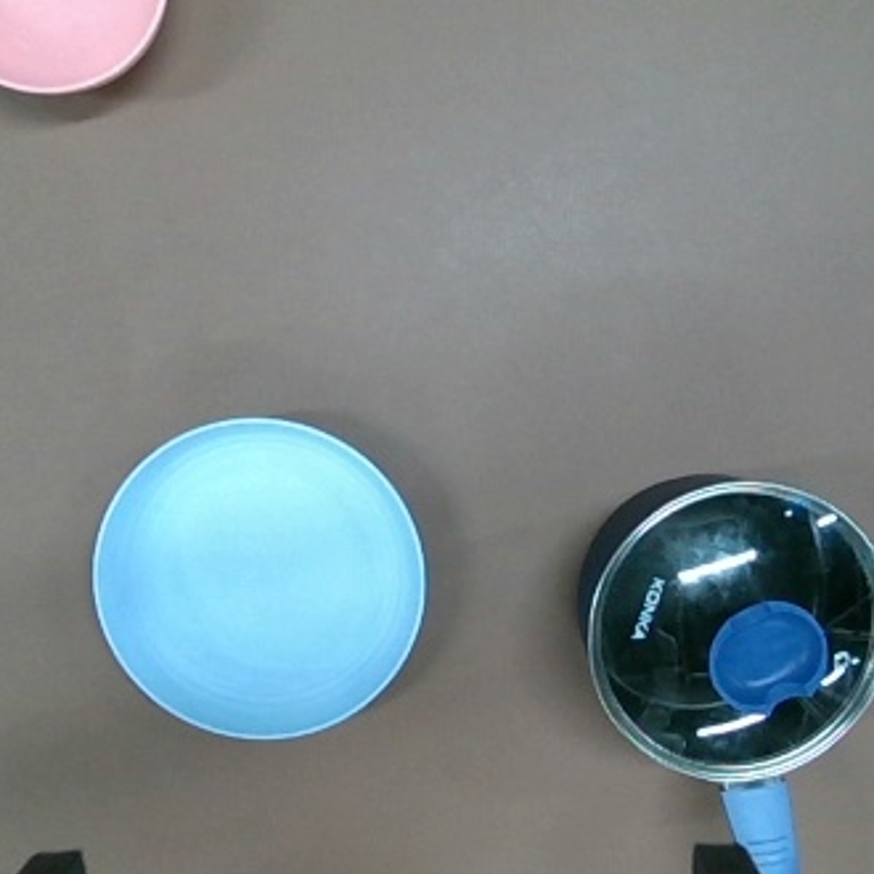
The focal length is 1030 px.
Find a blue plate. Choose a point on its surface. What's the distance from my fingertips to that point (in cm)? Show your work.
Where the fingertips would meet: pixel (392, 867), depth ≈ 16.4 cm
Blue plate: pixel (255, 554), depth ≈ 63.9 cm
Ahead = object depth - fingertip depth = 63.9 - 16.4 = 47.5 cm
Right of the fingertips ≈ -11.6 cm
Down from the fingertips ≈ -2.2 cm
Distance = √(ahead² + right² + down²) = √(47.5² + (-11.6)² + (-2.2)²) = 48.9 cm
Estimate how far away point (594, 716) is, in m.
0.668
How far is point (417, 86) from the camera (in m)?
0.606
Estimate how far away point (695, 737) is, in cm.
58.5
